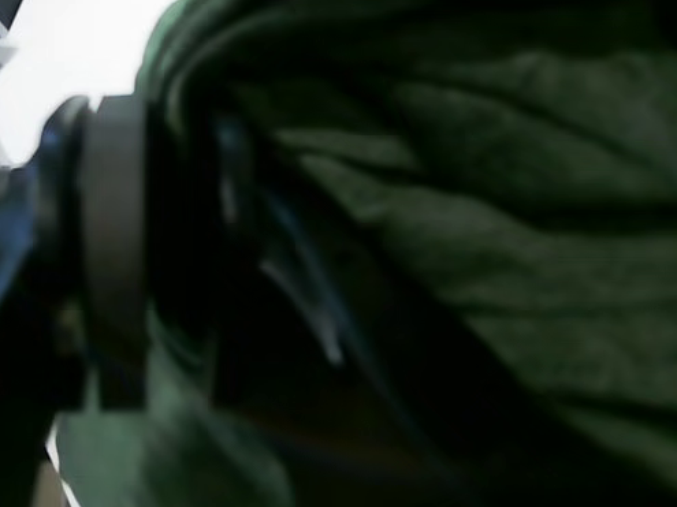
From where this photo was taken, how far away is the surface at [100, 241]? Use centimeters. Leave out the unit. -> 8.8
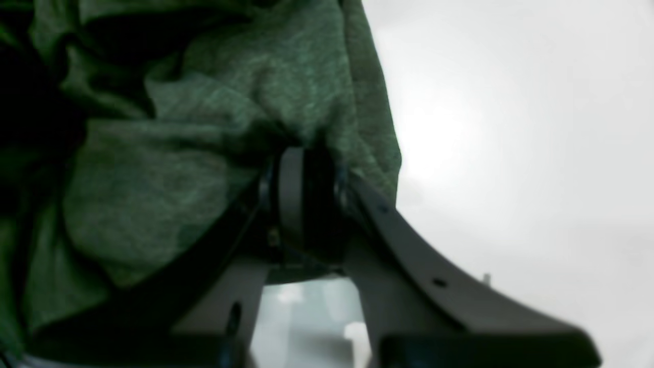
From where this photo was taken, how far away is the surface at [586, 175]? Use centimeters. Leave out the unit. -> 10.9
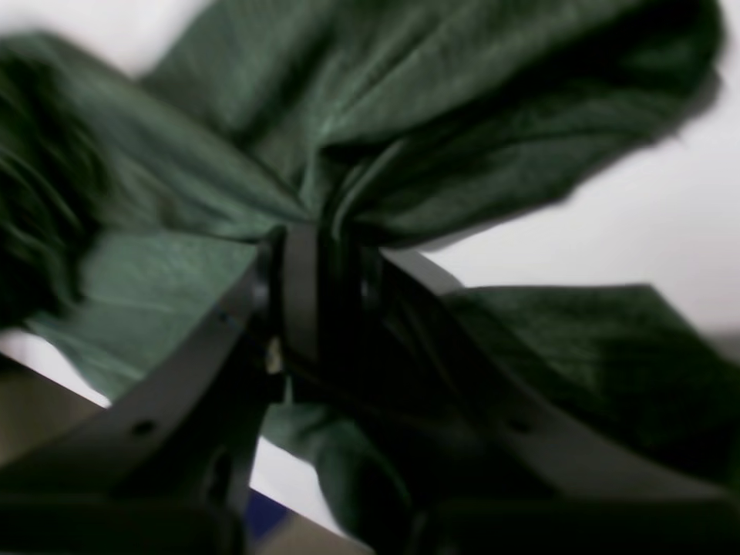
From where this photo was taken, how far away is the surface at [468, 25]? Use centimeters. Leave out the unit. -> 9.9
